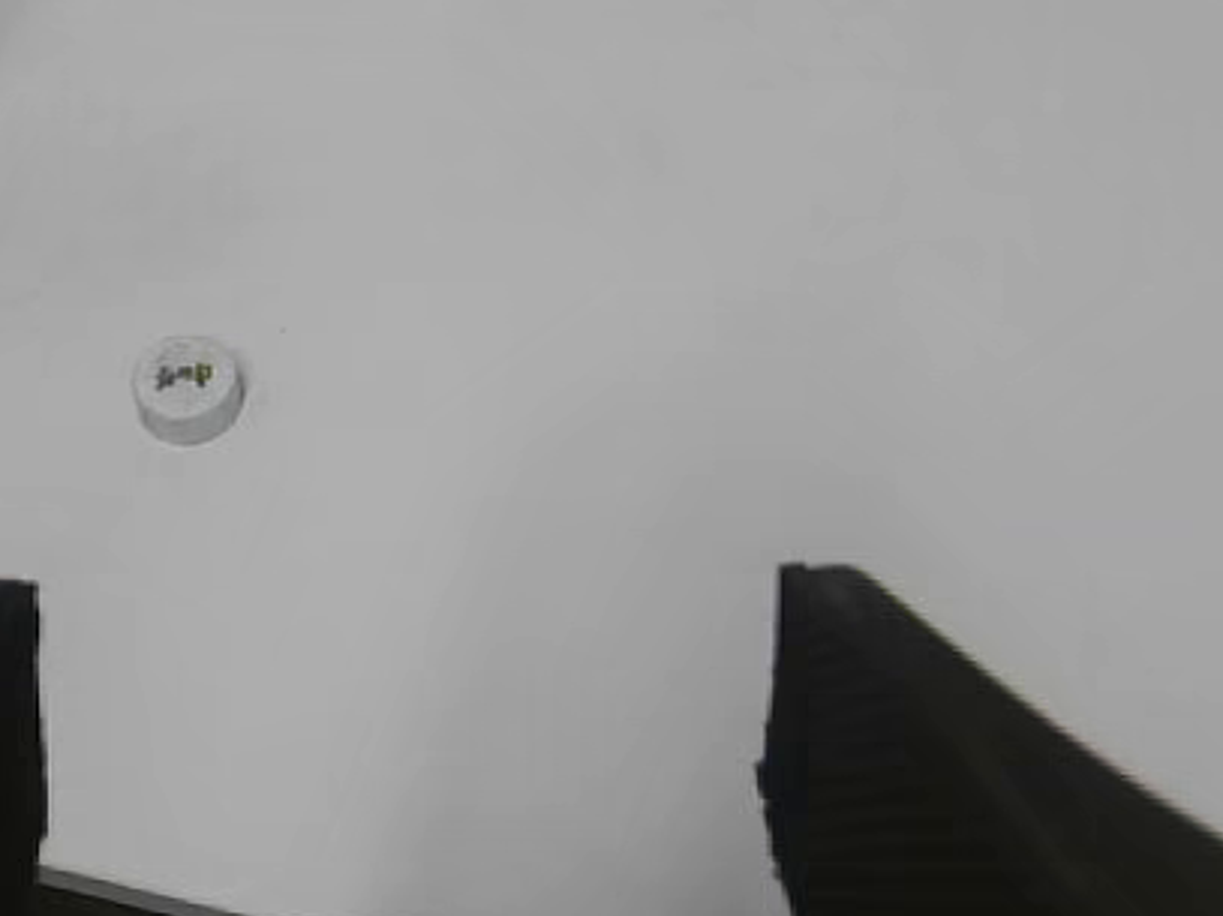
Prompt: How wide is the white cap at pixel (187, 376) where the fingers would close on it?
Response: 2.9 cm.

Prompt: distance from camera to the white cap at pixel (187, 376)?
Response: 40.5 cm.

